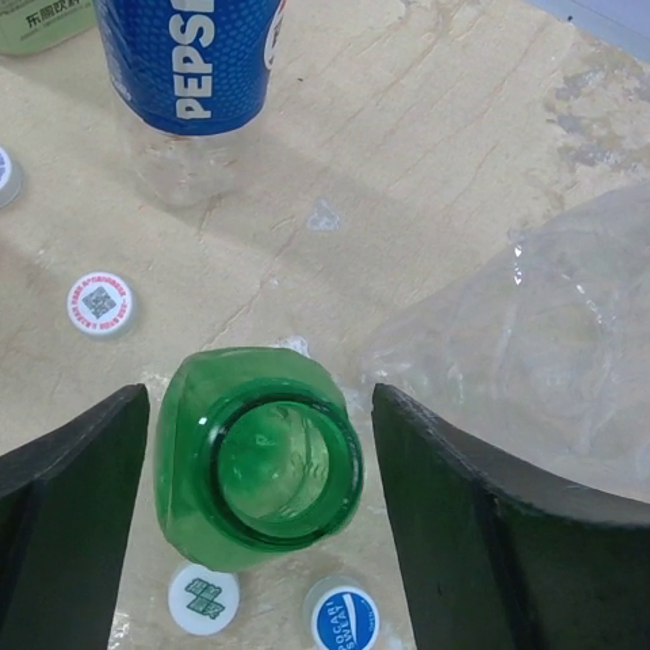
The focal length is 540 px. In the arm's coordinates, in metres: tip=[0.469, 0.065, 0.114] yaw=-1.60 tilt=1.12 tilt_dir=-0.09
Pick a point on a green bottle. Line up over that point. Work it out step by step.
Green bottle: at (16, 27)
Spot straight below the gripper: (258, 397)
Gap right in the image ≈ -0.105 m
Gap up in the image ≈ 0.176 m
Image right, in the arm's axes = (cos(yaw), sin(yaw)) = (cos(-1.60), sin(-1.60)) = (-0.029, -1.000)
Image up, in the arm's axes = (-sin(yaw), cos(yaw)) = (1.000, -0.029)
Move = gap right * image right + gap up * image up = -0.105 * (-0.029, -1.000) + 0.176 * (1.000, -0.029) = (0.179, 0.100) m
New position = tip + move = (0.469, 0.065) + (0.179, 0.100) = (0.648, 0.165) m
Length of the move = sqrt(0.179^2 + 0.100^2) = 0.205 m
Lined up to begin with (within 0.02 m)? 0.205 >= 0.02, so no
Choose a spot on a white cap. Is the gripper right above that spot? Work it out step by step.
White cap: at (203, 595)
Spot straight below the gripper: (258, 397)
Gap right in the image ≈ -0.014 m
Gap up in the image ≈ -0.070 m
Image right, in the arm's axes = (cos(yaw), sin(yaw)) = (cos(-1.60), sin(-1.60)) = (-0.029, -1.000)
Image up, in the arm's axes = (-sin(yaw), cos(yaw)) = (1.000, -0.029)
Move = gap right * image right + gap up * image up = -0.014 * (-0.029, -1.000) + (-0.070) * (1.000, -0.029) = (-0.070, 0.016) m
New position = tip + move = (0.469, 0.065) + (-0.070, 0.016) = (0.399, 0.081) m
Length of the move = sqrt((-0.070)^2 + 0.016^2) = 0.072 m
Lined up (within 0.02 m)? 0.072 >= 0.02, so no
